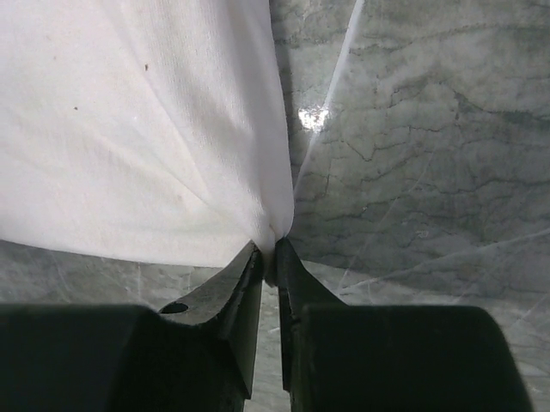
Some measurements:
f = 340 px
Is point x=163, y=119 less than 17 centimeters from the camera? Write 1 for yes and 0 for no.
=> 1
From the viewpoint of this shot, is point x=369, y=163 under 5 centimeters away? Write 1 for yes and 0 for no.
=> 0
distance camera point x=281, y=173
I need it in cm.
=> 12.2 centimeters
